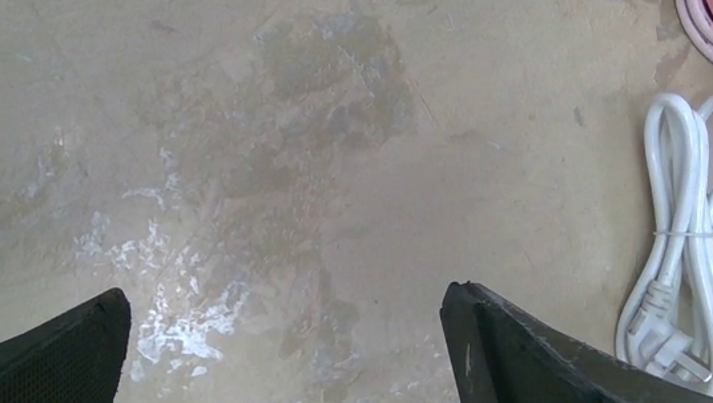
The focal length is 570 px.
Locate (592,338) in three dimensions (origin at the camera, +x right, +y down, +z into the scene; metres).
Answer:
(0.137, 0.080, 0.338)

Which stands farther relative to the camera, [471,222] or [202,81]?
[471,222]

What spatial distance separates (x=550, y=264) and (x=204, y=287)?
19.5cm

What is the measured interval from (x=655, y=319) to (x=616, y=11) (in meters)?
0.180

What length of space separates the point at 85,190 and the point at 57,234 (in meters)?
0.027

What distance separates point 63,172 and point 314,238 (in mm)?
138

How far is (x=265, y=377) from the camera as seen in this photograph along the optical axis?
30.9 cm

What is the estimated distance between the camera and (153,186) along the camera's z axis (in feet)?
0.984

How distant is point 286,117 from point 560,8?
17.1cm

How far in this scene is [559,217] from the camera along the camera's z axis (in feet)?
1.098

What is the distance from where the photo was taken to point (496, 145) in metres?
0.329

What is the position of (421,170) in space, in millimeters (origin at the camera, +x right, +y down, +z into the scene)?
(35, -17, 322)

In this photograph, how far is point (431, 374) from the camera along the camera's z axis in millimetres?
323

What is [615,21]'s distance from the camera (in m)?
0.340

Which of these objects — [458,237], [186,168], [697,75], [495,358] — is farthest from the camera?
[697,75]

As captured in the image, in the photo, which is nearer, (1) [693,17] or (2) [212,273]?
(2) [212,273]

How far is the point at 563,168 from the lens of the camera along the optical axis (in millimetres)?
335

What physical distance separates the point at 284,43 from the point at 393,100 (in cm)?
6.8

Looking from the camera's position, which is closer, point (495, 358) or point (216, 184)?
point (495, 358)

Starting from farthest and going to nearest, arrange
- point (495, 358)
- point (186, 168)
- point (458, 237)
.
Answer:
point (458, 237), point (186, 168), point (495, 358)

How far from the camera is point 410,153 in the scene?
32.1cm

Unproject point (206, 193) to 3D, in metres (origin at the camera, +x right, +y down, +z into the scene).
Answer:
(-0.081, -0.004, 0.304)

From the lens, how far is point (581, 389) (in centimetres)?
8.4
